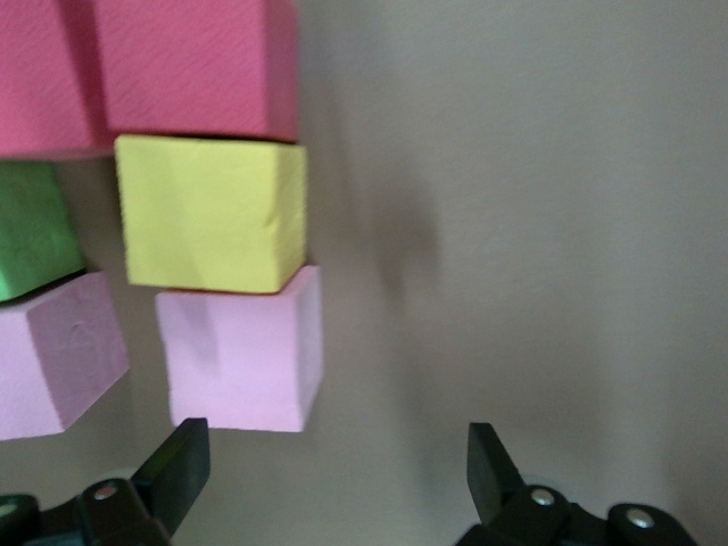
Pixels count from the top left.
Which side edge, right or left, could the pink block @ (243, 353) reach only after the longer sideways trip? right
If the gripper were lined up over the green block @ (39, 245) but meant to reach the yellow block @ (213, 209), which way should it shift in the image, left or right? right
Would a rightward swipe starting at the pink block @ (243, 353), as seen by the camera, head toward the green block @ (39, 245)? no
Treating the image as a 2D array with row 0 at the bottom, is the green block @ (39, 245) in a lower-numbered row than the pink block @ (243, 353)? no
